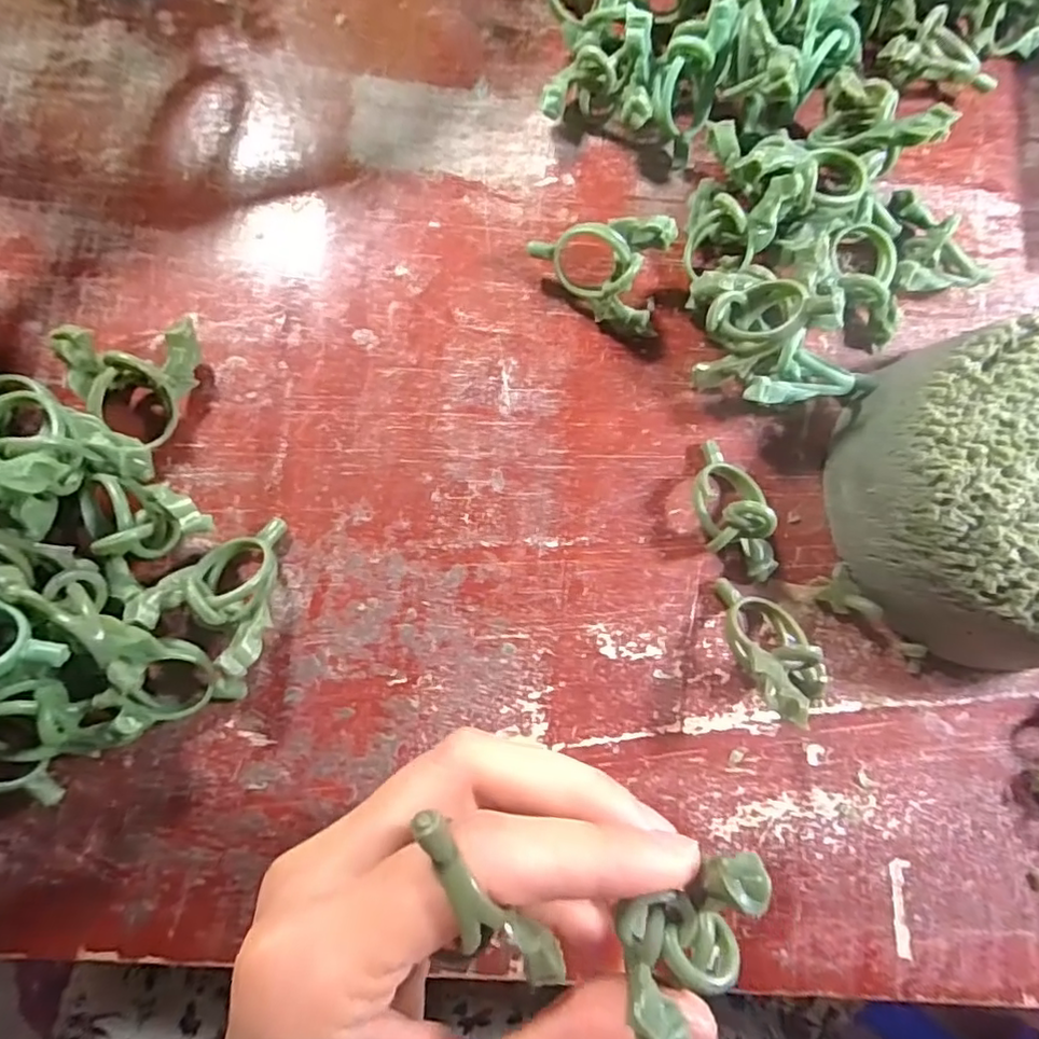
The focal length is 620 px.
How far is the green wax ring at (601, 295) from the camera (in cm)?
20.7
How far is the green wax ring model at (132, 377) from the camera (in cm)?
18.6
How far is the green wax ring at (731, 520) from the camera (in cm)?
19.9
